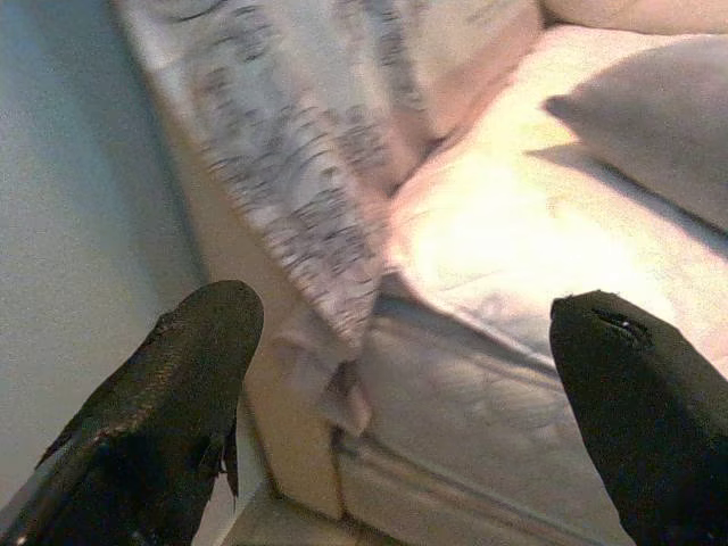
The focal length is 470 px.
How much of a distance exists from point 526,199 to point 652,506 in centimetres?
48.1

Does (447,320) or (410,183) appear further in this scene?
(410,183)

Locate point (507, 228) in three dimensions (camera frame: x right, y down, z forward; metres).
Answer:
(0.145, -0.050, 0.478)

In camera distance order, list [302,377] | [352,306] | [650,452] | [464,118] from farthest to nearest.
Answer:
[464,118] → [302,377] → [352,306] → [650,452]

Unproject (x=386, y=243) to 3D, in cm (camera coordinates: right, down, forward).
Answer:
(2.0, -3.2, 46.0)

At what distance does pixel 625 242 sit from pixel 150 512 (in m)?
0.50

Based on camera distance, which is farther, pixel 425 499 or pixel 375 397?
pixel 425 499

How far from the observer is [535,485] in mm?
483

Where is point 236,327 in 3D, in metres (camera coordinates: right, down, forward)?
(-0.024, 0.009, 0.088)

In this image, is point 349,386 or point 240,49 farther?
point 349,386

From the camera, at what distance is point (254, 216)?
35.7cm

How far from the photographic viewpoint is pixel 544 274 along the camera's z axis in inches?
17.17

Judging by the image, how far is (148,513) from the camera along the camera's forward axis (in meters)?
0.06

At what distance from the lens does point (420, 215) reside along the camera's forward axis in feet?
1.61

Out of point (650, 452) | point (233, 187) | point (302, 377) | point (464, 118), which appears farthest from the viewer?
point (464, 118)

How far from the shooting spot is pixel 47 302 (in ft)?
1.27

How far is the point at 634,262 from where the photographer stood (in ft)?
1.46

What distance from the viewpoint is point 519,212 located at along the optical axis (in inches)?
19.56

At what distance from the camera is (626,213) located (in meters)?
0.50

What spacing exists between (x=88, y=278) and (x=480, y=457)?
1.362 ft

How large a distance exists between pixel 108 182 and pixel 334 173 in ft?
0.65

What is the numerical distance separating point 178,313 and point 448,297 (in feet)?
1.19

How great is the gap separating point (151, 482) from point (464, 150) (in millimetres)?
587
